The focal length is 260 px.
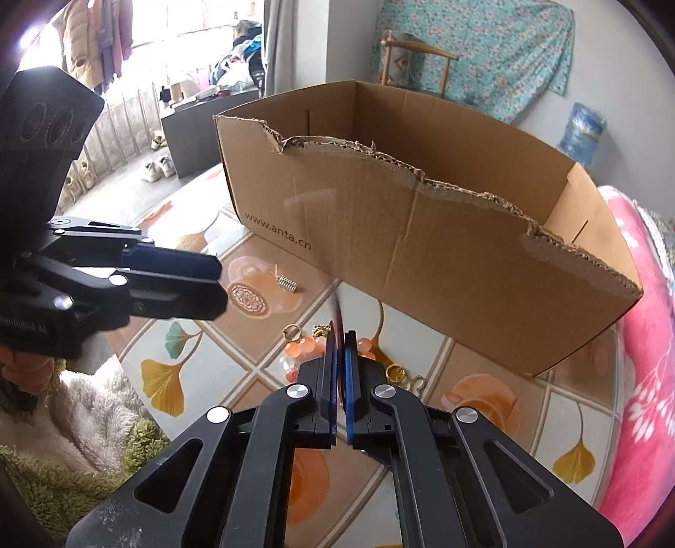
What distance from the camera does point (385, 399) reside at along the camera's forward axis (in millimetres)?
75

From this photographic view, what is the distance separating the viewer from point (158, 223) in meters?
0.239

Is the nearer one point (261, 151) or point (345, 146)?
point (345, 146)

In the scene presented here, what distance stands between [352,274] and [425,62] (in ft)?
6.249

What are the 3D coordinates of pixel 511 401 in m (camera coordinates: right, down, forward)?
(0.118, 0.088, 0.140)

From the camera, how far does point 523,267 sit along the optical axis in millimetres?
104

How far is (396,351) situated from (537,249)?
0.358 feet

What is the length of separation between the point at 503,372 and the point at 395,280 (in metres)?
0.107

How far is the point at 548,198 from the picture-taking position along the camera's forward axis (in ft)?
0.749

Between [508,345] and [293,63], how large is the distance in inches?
72.61

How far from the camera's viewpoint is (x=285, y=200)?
17.1 centimetres

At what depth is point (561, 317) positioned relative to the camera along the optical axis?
105 millimetres

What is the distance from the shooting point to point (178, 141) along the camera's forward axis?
1009 millimetres

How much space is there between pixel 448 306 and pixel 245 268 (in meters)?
0.159

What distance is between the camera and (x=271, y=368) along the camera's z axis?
0.154 m

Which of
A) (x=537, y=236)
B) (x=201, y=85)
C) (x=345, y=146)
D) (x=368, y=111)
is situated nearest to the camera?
(x=537, y=236)

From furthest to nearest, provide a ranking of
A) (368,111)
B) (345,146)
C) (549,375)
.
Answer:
(368,111), (549,375), (345,146)

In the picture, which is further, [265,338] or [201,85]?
[201,85]

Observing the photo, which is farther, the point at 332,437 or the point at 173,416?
the point at 173,416

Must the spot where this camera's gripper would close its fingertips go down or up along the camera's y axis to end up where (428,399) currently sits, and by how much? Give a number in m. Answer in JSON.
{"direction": "down", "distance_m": 0.041}

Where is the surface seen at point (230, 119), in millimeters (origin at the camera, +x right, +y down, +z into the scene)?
(-77, -108, 141)

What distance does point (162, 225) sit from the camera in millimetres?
237

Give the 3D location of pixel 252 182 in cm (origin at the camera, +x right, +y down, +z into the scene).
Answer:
(-6.9, -7.1, 17.8)

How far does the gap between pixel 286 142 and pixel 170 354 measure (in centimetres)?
16.3

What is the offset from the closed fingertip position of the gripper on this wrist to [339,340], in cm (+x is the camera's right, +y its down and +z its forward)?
(-0.3, -0.8, -1.5)

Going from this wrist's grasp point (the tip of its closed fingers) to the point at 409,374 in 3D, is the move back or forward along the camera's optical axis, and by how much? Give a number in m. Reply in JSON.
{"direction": "forward", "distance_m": 0.026}

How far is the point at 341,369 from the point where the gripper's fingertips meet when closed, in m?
0.029
